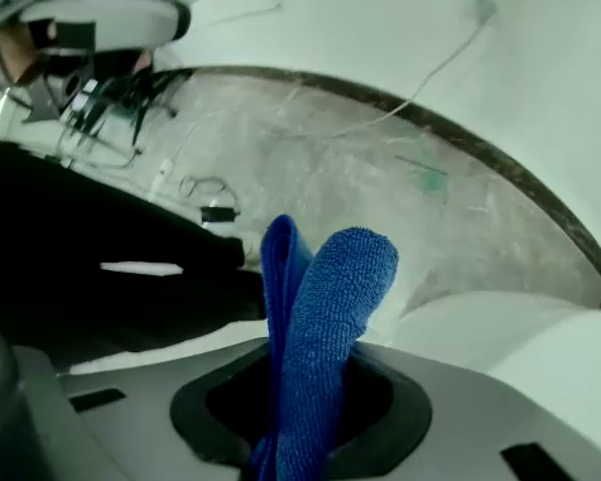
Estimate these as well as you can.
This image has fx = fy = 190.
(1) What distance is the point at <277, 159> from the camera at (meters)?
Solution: Maybe 0.667 m.
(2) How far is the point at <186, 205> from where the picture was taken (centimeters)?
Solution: Roughly 81.5 cm from the viewpoint.
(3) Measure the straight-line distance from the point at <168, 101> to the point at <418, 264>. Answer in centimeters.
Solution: I'd say 185.4 cm.
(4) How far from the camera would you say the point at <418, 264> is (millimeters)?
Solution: Close to 464 mm.
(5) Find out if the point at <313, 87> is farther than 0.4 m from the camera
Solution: Yes.
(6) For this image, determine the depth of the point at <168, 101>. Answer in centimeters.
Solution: 110.9 cm from the camera.
